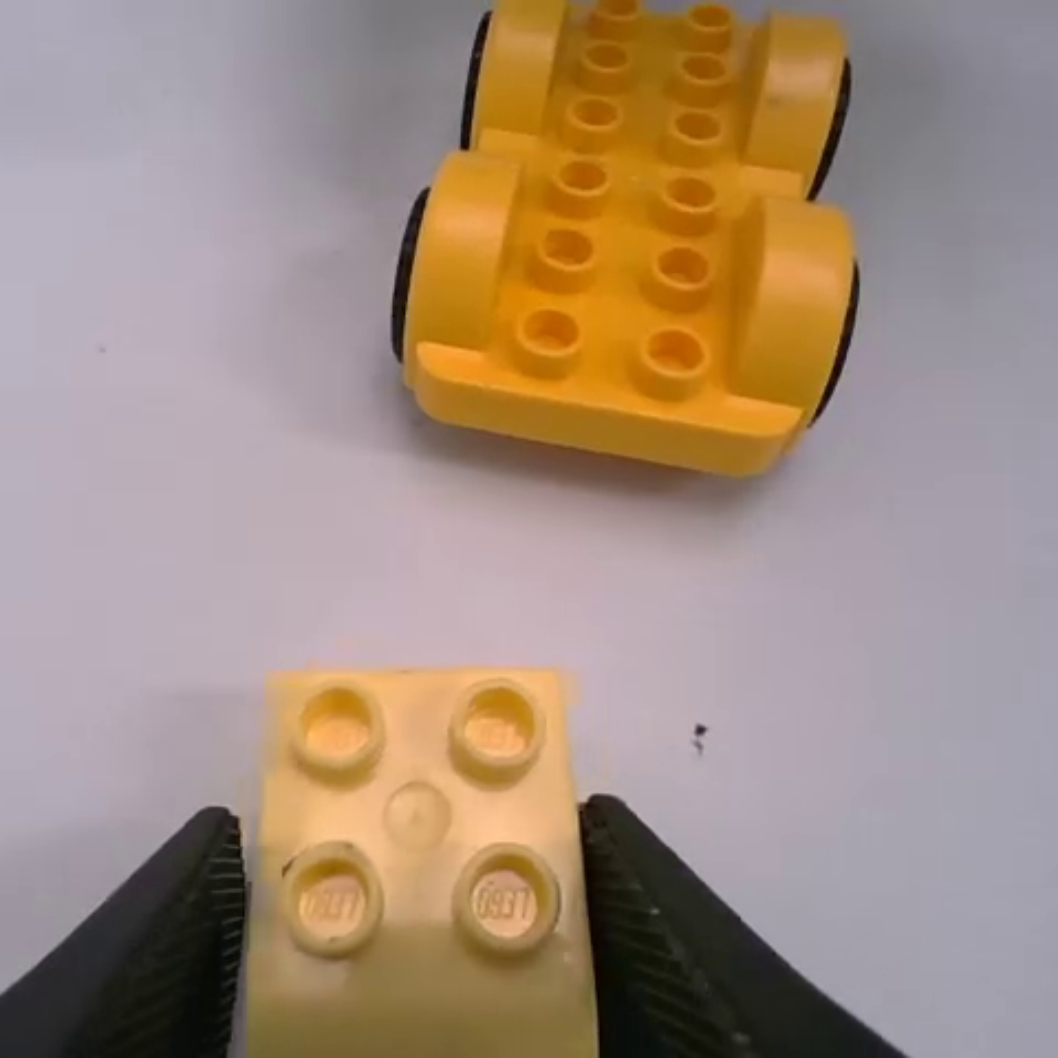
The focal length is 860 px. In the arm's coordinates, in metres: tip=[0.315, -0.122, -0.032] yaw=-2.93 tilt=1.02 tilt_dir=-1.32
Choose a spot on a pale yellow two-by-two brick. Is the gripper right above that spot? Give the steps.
Pale yellow two-by-two brick: at (417, 860)
Where the gripper would land: (411, 849)
Error right in the image ≈ 0.001 m
Error up in the image ≈ -0.003 m
Image right, in the arm's axes = (cos(yaw), sin(yaw)) = (cos(-2.93), sin(-2.93)) = (-0.978, -0.210)
Image up, in the arm's axes = (-sin(yaw), cos(yaw)) = (0.210, -0.978)
Move = error right * image right + error up * image up = 0.001 * (-0.978, -0.210) + (-0.003) * (0.210, -0.978) = (-0.002, 0.003) m
Goal = tip + move = (0.315, -0.122) + (-0.002, 0.003) = (0.313, -0.119) m
Length of the move = sqrt((-0.002)^2 + 0.003^2) = 0.004 m
Lined up (within 0.02 m)? 0.004 < 0.02, so yes
